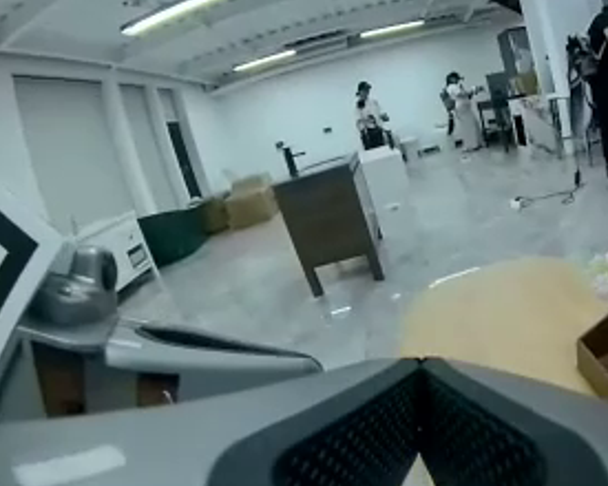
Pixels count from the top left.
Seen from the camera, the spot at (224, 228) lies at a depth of 5.22 metres.
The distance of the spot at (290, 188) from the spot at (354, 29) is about 3.83 metres.
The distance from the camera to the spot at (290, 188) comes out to 1.90 metres.
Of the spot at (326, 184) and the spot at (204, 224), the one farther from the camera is the spot at (204, 224).
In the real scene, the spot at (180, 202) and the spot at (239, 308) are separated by 3.69 metres, point to point.
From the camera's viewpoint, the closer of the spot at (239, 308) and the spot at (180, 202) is the spot at (239, 308).
